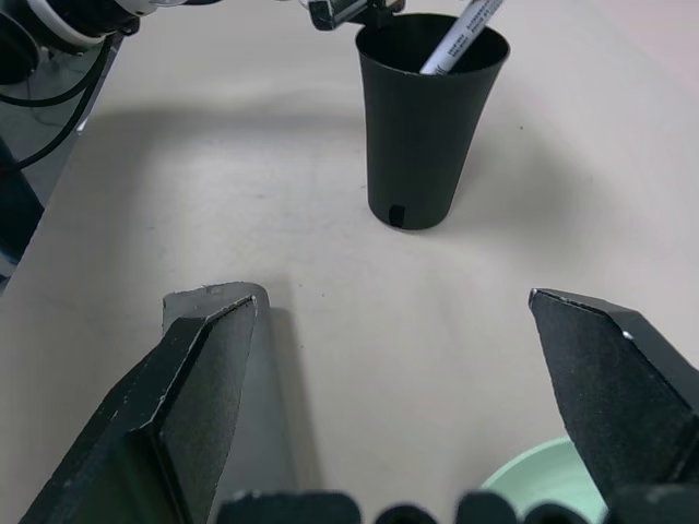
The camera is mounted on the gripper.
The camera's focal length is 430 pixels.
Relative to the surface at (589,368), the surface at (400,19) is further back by 5.1 in.
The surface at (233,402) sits 3.3 in from the camera.
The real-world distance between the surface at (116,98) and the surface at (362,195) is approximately 8.0 in.
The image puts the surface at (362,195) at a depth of 10.3 in.
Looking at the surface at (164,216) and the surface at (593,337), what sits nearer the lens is the surface at (593,337).
